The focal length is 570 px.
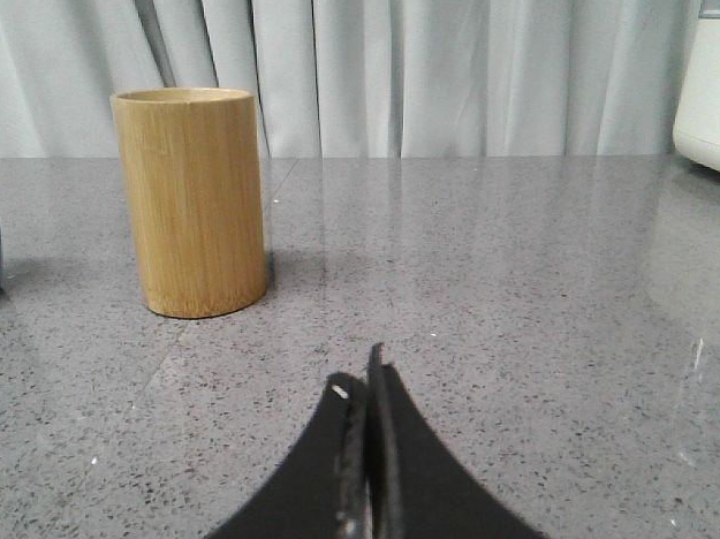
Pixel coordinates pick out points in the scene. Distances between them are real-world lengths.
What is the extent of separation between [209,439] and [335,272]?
186mm

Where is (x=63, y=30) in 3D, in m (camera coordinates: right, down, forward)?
(-0.370, -0.299, 0.706)

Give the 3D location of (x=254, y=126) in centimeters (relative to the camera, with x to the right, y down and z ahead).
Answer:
(-6.4, -8.7, 34.1)

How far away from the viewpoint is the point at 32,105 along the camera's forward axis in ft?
2.470

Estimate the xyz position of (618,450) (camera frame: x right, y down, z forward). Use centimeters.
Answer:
(10.7, 7.5, 24.0)

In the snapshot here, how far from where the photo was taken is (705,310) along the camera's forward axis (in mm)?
351

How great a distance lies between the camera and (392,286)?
0.390m

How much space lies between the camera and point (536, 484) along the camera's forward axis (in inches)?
8.79

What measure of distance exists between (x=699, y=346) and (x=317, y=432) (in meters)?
0.295

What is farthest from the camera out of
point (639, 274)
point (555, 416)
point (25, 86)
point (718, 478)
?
point (25, 86)

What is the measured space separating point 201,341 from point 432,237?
22.4 centimetres

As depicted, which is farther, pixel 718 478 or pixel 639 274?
pixel 639 274

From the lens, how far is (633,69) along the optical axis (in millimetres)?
692

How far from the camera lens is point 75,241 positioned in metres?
0.481

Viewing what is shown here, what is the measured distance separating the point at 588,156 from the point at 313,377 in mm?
594

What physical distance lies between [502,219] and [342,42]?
337 millimetres

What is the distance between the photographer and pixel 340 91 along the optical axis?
72.8 cm

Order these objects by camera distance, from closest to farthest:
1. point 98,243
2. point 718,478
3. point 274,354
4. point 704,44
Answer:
1. point 718,478
2. point 274,354
3. point 98,243
4. point 704,44

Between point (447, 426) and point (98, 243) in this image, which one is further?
point (98, 243)

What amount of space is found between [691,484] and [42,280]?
409 millimetres

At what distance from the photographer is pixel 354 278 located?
40.3cm

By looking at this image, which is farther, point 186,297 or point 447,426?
point 186,297

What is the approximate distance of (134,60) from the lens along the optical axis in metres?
0.707
